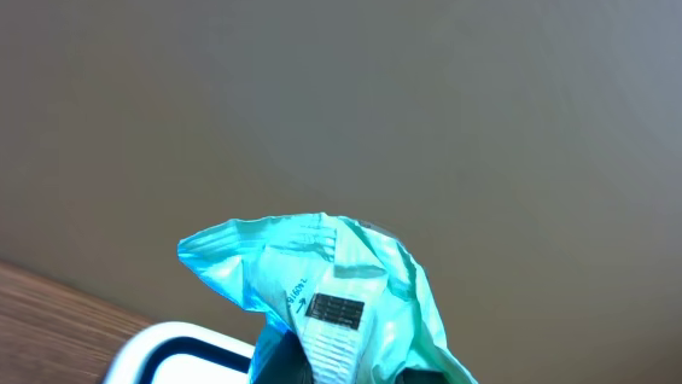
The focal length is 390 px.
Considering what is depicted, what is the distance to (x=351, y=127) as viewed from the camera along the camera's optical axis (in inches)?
8.74

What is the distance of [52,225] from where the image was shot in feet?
0.717

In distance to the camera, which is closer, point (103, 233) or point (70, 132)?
point (70, 132)

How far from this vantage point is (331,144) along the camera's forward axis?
225 mm

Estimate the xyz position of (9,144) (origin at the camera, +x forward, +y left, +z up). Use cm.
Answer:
(19.5, 16.3, 2.3)

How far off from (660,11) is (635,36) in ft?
0.060

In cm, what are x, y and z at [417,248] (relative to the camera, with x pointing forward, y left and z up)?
(27.2, -5.3, -3.9)

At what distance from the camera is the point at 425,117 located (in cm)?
22.7

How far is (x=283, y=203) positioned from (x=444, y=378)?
7.22 inches

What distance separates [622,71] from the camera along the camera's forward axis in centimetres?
23.3

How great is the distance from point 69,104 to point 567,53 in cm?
26.9

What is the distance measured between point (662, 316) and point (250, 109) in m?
0.424

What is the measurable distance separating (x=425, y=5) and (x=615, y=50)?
0.410ft

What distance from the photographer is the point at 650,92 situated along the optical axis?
24.4 cm

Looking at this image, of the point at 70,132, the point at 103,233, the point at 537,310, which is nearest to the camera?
the point at 70,132

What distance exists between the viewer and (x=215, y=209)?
232 millimetres

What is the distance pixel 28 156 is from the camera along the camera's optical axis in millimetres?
200

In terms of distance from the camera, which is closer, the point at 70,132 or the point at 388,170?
the point at 70,132

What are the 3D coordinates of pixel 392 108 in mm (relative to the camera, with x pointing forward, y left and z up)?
(220, -30, 48)

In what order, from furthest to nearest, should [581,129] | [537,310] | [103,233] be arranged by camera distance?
[537,310] → [581,129] → [103,233]

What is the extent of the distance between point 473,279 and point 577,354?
171 mm

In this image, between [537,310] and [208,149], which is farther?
[537,310]

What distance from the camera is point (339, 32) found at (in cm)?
19.6
